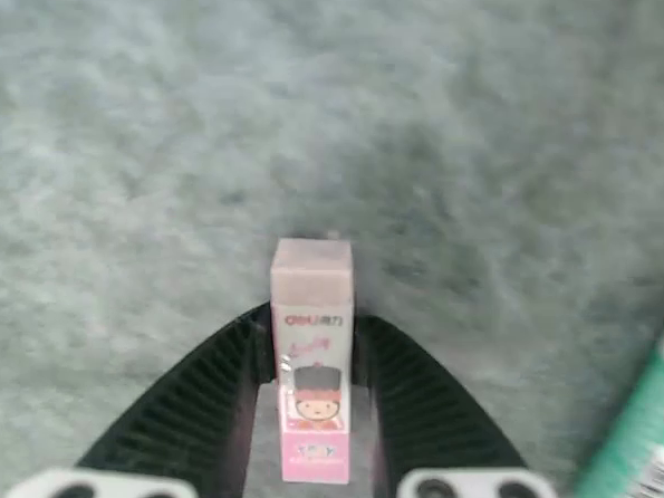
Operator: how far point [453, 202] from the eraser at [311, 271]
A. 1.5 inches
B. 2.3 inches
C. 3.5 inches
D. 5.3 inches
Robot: A. 1.5 inches
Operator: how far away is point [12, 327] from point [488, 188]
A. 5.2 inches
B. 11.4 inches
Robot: A. 5.2 inches
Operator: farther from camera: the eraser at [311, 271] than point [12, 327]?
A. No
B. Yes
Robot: A. No
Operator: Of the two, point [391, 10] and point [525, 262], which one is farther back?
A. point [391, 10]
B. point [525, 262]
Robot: B. point [525, 262]
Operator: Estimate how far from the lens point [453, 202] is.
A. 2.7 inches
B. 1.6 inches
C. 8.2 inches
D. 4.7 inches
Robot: D. 4.7 inches
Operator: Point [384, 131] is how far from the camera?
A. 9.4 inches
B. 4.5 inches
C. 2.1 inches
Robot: B. 4.5 inches
